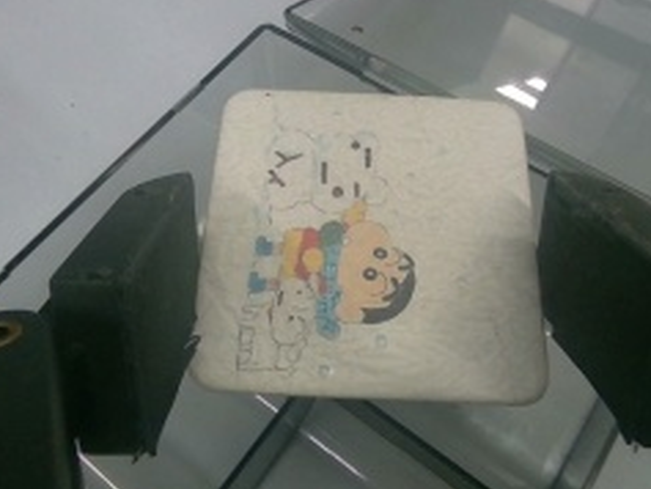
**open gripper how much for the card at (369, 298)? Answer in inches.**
2.0 inches

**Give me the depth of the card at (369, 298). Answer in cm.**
8.7 centimetres

